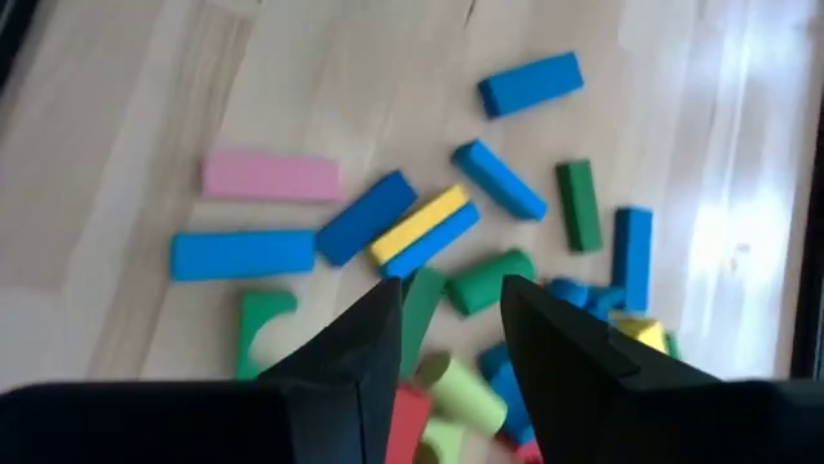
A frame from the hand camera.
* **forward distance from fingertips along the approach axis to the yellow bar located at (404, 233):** 150 mm.
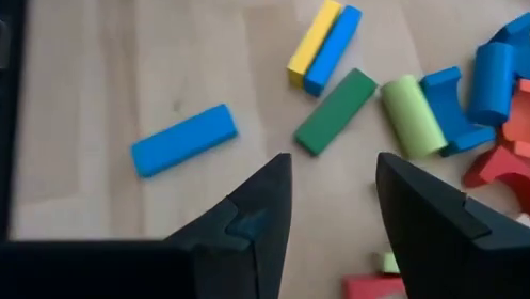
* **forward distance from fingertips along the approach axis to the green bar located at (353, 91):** 161 mm.
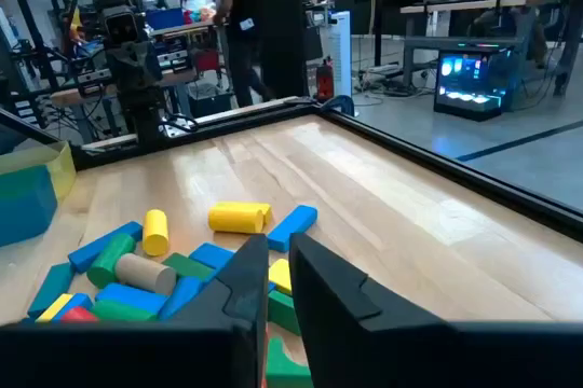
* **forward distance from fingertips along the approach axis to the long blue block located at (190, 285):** 168 mm.
